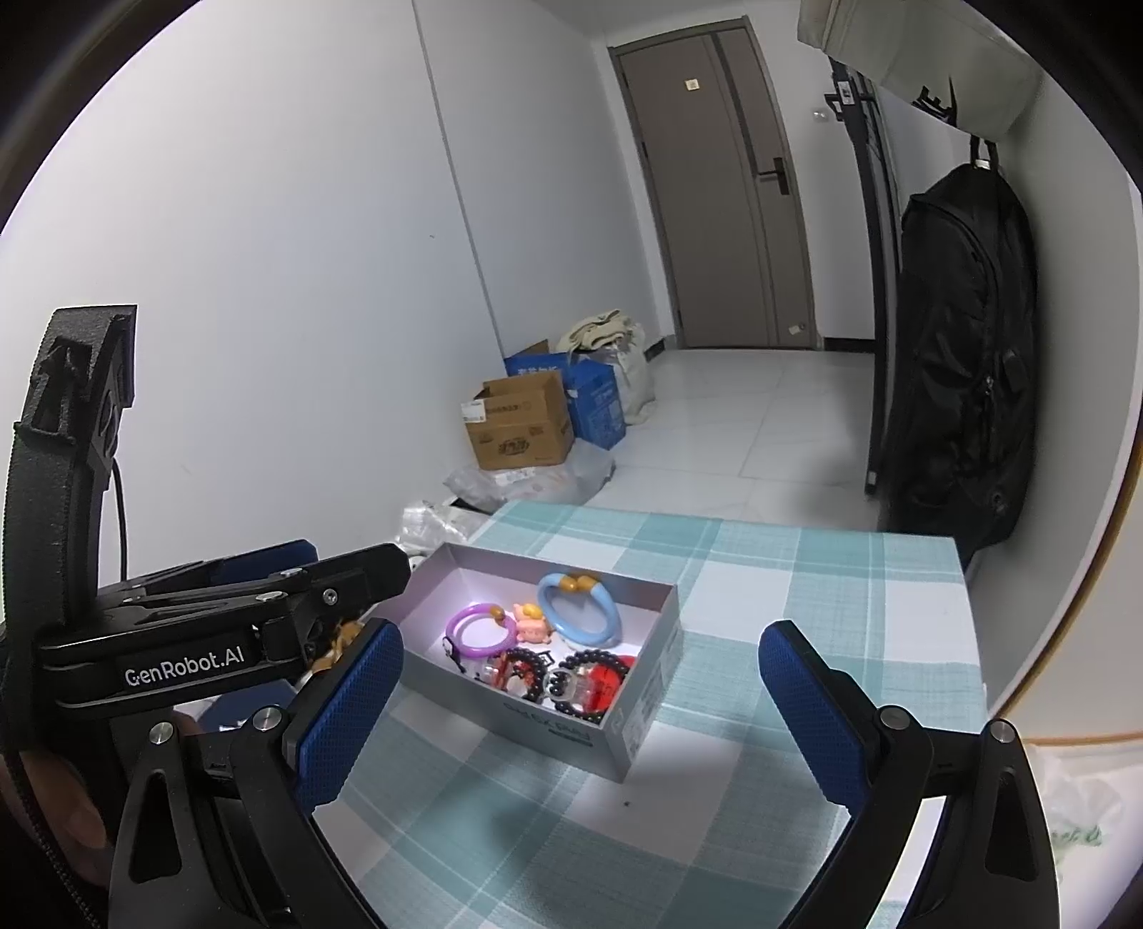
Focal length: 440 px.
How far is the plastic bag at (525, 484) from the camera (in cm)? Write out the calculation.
Real size ≈ 45.4 cm
Opposite edges: (463, 500), (614, 462)
Size in the image = √((614 − 463)² + (500 − 462)²) = 156 px
Depth = focal length × real size ÷ size in the image = 440 × 45.4 ÷ 156 = 128.1 cm
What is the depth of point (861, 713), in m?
0.06
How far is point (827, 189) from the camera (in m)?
1.56
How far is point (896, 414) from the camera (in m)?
0.46
